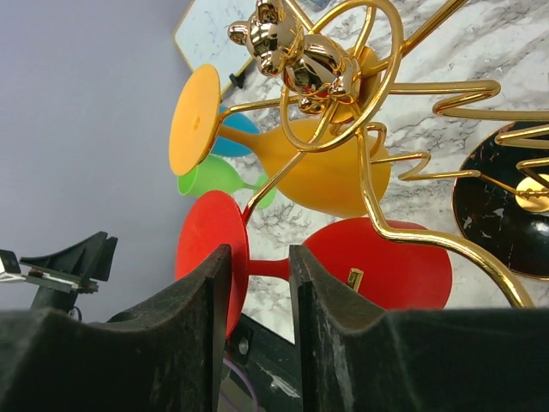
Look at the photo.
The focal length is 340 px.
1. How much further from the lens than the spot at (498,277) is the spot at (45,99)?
65.7 cm
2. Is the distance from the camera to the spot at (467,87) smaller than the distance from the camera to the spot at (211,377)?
no
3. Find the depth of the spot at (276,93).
70.5 cm
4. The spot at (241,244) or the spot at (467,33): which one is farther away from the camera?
the spot at (467,33)
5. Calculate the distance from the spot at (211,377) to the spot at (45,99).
85.4 cm
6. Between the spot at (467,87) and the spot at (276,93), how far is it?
60.2 cm
